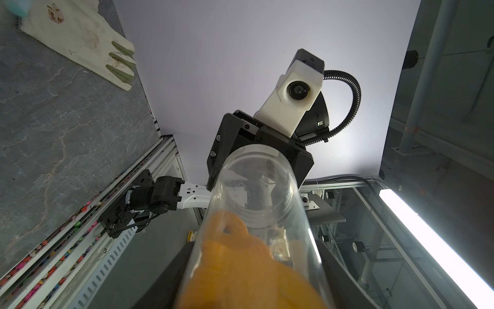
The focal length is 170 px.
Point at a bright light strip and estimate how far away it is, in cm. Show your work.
Pixel: (440, 252)
Endpoints: (431, 255), (445, 241)
Apparent span = √((445 - 431)² + (255 - 241)²) = 20 px
Real span ≈ 5.6 cm
Distance from the camera = focal length × real span / apparent span = 170 × 5.6 / 20 = 47.6 cm
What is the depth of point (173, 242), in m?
0.685
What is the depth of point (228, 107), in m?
0.680
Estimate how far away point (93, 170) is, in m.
0.385
